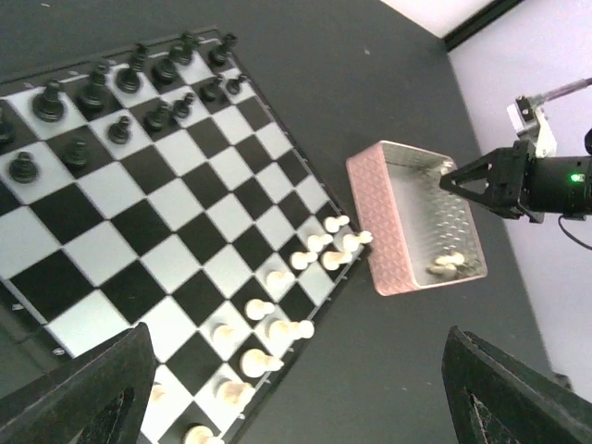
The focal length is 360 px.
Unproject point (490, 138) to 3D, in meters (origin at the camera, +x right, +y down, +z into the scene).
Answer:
(0.404, -0.180, 0.755)

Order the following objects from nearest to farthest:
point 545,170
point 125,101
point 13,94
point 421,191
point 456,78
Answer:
point 13,94, point 125,101, point 545,170, point 421,191, point 456,78

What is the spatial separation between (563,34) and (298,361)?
76.1 cm

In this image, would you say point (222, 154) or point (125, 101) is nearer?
point (125, 101)

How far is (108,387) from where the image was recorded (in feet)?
0.243

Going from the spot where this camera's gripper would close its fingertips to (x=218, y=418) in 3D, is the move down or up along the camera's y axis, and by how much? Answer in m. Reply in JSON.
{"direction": "down", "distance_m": 0.099}

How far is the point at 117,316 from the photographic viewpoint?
0.225 meters

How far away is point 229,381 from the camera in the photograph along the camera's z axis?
253 mm

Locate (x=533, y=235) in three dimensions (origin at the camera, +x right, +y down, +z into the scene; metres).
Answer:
(0.452, 0.021, 0.691)

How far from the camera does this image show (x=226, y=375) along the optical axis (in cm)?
25.6

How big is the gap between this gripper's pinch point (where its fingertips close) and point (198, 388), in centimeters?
17.9

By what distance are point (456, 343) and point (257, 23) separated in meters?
0.427

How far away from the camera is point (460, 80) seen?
0.811 metres

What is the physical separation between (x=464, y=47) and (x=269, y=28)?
1.898 feet

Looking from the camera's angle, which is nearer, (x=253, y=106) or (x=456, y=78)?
(x=253, y=106)

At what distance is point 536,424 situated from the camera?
0.193 ft

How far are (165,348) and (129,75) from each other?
197 mm

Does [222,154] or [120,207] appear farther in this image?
[222,154]

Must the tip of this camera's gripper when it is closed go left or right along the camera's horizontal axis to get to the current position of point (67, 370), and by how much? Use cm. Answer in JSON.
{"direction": "left", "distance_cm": 4.4}

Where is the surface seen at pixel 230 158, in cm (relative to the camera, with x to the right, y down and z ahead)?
(-5.8, -5.7, 31.6)

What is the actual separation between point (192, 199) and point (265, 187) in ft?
0.237

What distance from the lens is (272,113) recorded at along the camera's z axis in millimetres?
365

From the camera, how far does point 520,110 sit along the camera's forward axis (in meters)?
0.384

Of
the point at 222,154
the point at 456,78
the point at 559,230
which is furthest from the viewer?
the point at 456,78

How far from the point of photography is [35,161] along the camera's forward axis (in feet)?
0.729

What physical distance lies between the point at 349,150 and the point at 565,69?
1.677 feet

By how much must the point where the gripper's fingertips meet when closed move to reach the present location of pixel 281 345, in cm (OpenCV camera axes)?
(-1.4, 6.4, 19.5)
